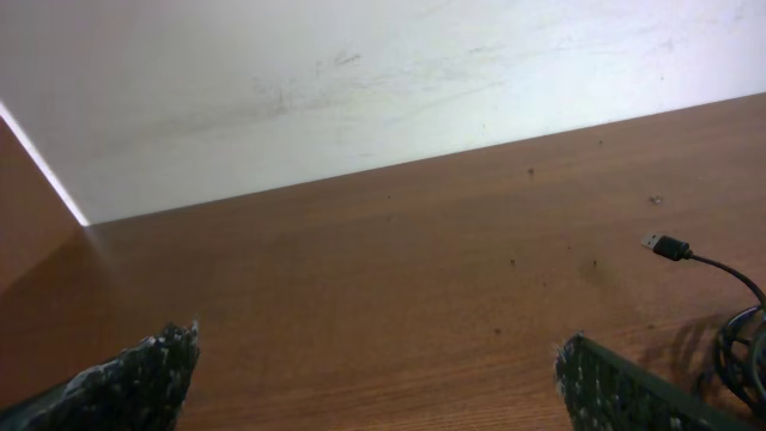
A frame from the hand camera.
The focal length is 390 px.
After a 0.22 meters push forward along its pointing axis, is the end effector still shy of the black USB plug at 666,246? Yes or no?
No

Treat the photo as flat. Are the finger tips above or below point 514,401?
The finger tips appear above point 514,401 in the photo.

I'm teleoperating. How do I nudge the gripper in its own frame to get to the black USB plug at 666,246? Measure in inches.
You'd move 8.1 inches right, 2.8 inches down and 6.7 inches forward.

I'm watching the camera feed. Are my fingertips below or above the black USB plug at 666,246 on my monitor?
In the 2D image, the fingertips are below the black USB plug at 666,246.

